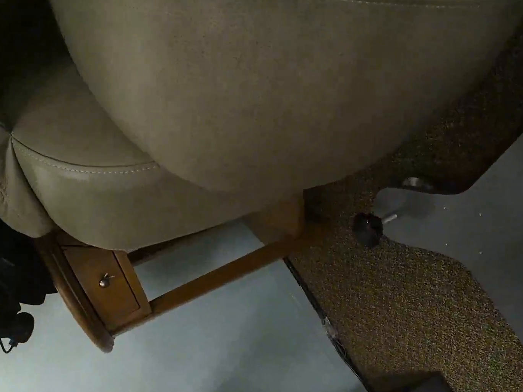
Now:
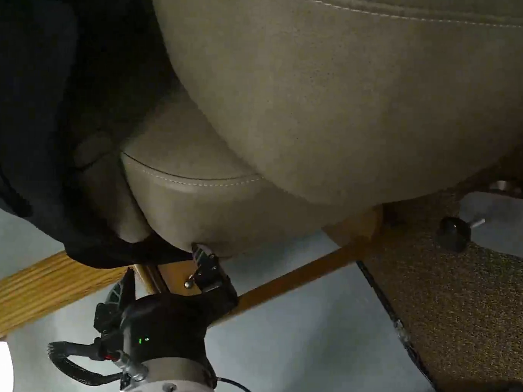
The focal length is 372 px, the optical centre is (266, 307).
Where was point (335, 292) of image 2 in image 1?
[262, 290]
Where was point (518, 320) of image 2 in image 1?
[434, 312]
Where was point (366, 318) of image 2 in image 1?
[294, 315]
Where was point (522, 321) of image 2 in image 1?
[437, 313]
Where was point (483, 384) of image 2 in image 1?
[405, 375]
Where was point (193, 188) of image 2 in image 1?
[89, 175]
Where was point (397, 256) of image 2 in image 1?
[321, 254]
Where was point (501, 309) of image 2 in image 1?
[417, 302]
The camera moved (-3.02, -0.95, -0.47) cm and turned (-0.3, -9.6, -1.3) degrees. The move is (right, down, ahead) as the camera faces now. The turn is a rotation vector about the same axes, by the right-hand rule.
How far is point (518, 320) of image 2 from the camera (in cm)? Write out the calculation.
Match in image 1: (434, 312)
Lens distortion: too large to triangulate
Estimated depth ≈ 70.9 cm
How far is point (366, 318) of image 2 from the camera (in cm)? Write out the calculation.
Match in image 1: (294, 315)
Lens distortion: small
With the camera's turn undone = (294, 315) rotated by (0.3, 9.6, 1.3) degrees = (358, 315)
Parallax in x = 358 − 366 = -8 px, too small to triangulate
Estimated depth ≈ 121.7 cm
